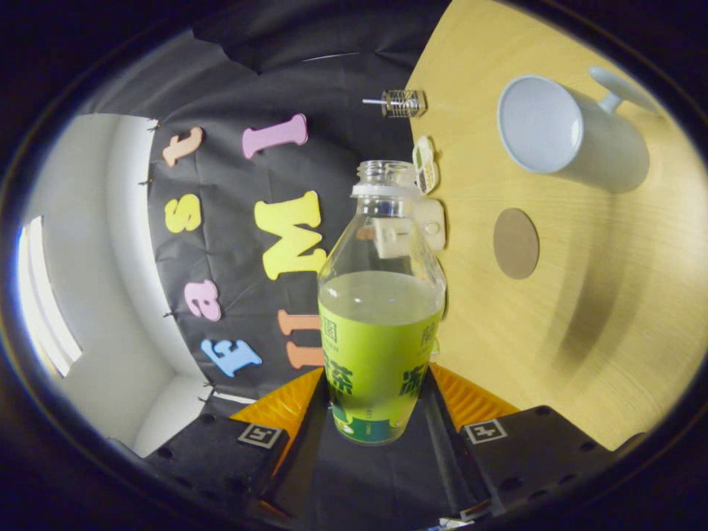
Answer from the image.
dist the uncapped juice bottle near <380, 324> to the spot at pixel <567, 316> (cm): 22
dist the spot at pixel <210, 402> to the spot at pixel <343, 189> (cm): 147
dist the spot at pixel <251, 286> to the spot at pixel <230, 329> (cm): 31
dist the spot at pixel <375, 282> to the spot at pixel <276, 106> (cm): 105
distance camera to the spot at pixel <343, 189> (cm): 80
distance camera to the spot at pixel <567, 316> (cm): 16
